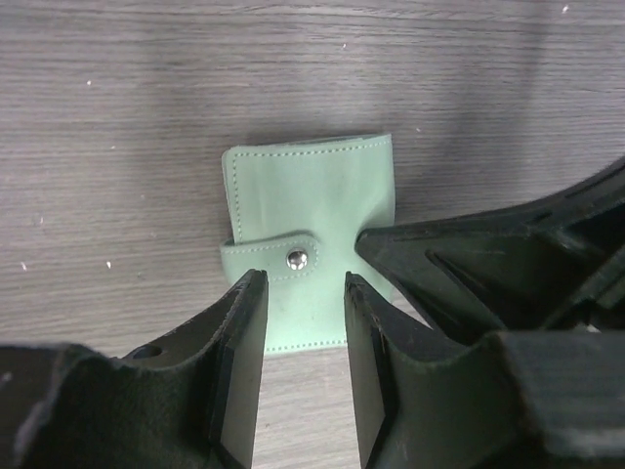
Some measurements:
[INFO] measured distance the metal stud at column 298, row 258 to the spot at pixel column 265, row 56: 8.9 cm
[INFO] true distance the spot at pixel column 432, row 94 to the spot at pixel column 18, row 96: 17.6 cm
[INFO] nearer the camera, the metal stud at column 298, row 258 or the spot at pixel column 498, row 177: the metal stud at column 298, row 258
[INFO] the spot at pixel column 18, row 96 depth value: 14.7 cm
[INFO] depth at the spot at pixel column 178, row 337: 8.3 cm
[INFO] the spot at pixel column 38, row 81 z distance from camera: 14.7 cm
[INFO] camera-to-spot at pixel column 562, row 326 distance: 12.5 cm
